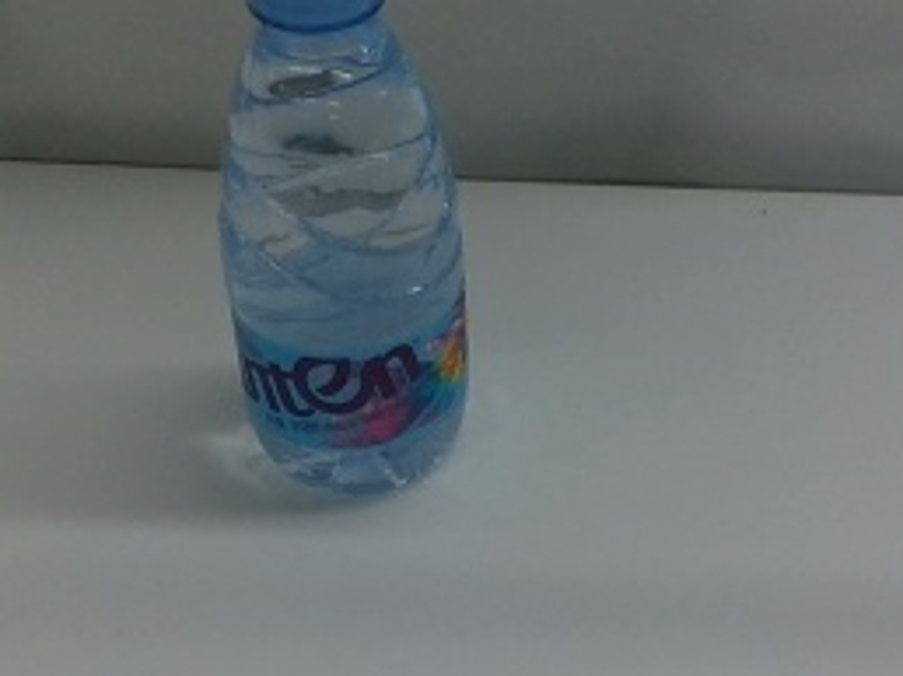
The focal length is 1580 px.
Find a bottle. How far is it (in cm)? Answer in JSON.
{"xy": [337, 222], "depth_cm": 40.2}
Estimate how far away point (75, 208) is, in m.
0.572
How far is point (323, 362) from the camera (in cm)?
42.3
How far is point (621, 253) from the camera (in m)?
0.542
